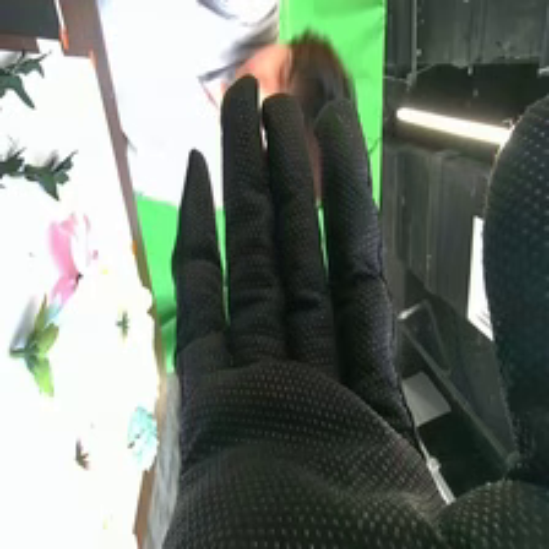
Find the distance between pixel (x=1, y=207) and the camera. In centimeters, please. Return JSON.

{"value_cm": 19.6}

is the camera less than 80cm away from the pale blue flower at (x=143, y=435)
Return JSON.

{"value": true}

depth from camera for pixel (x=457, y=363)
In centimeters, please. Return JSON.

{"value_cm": 251.0}

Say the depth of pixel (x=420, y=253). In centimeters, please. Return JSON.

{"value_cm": 247.0}

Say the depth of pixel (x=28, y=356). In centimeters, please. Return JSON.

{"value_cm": 19.6}

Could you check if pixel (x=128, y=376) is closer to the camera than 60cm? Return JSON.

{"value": true}

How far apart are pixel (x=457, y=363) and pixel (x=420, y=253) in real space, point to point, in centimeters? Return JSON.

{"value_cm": 67.2}

